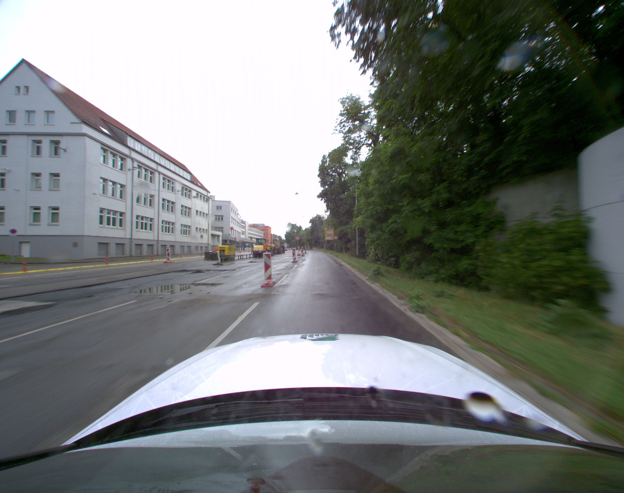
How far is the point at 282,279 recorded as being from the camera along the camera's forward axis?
32.0ft

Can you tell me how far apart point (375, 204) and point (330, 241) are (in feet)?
176

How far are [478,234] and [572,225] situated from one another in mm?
3319

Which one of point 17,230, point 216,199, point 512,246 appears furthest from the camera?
point 216,199

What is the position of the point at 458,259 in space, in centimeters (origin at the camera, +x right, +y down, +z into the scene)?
(609, 62, 996)

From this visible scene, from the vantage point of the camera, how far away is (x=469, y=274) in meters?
10.0

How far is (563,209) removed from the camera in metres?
7.14

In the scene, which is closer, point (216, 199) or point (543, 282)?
point (543, 282)

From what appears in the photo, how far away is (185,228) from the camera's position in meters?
47.3

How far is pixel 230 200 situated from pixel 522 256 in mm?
81432

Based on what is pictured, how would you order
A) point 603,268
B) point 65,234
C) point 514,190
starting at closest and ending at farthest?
point 603,268, point 514,190, point 65,234

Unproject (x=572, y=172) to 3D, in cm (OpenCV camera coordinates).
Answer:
(768, -214, 701)

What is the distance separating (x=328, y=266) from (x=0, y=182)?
39.1 meters

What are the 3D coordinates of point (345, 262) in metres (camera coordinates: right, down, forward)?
(2.13, 1.28, 17.33)

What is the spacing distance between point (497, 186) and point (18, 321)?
46.2ft

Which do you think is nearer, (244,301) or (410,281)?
(244,301)

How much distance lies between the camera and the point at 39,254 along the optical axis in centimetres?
2604

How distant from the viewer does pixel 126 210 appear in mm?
32238

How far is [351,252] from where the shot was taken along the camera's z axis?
103ft

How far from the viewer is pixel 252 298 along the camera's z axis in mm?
6545

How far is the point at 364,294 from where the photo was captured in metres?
7.00

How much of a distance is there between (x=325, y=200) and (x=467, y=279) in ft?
127

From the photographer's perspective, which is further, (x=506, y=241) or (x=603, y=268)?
(x=506, y=241)
